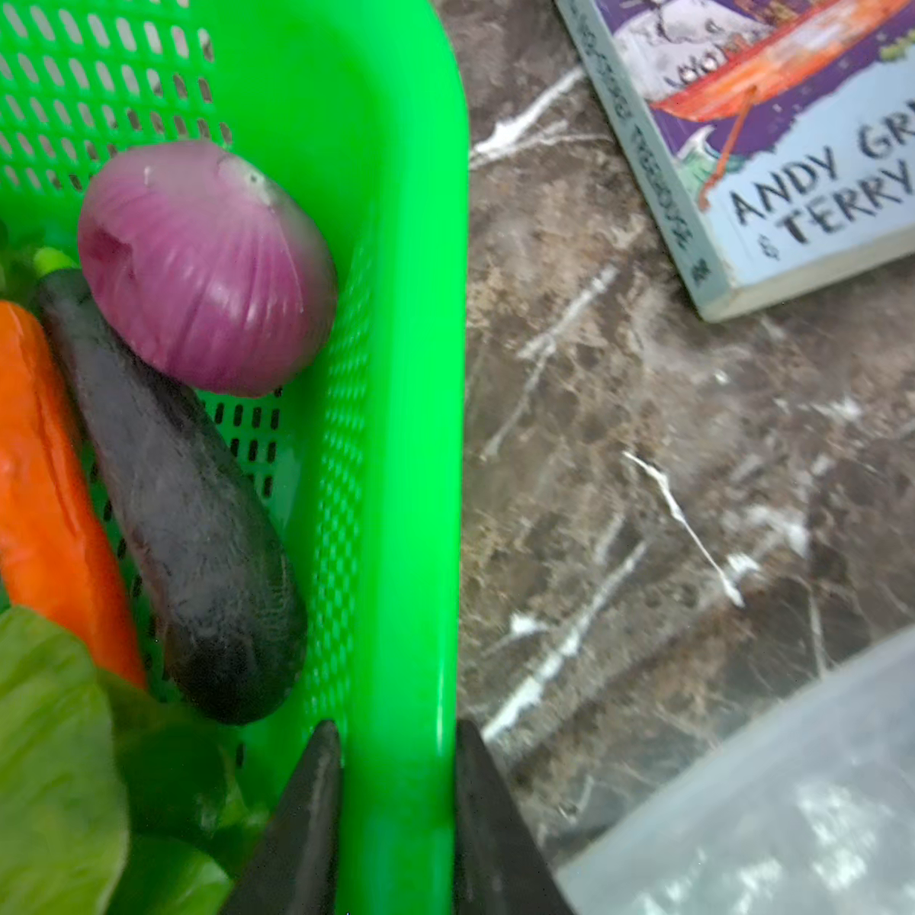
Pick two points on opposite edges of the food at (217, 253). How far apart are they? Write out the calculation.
Actual size: about 5.7 cm
Opposite edges: (128, 342), (281, 190)
Size in pixels = sqrt((281 - 128)^2 + (342 - 190)^2) = 216 px
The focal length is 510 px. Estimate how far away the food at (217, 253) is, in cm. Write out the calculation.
Depth = focal length * actual size / size in pixels = 510 * 5.7 / 216 = 13.5 cm
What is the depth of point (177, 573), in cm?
13.6
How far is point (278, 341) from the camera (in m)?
0.139
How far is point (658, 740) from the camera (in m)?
0.156
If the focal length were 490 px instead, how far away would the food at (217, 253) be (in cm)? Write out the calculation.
Depth = focal length * actual size / size in pixels = 490 * 5.7 / 216 = 12.9 cm
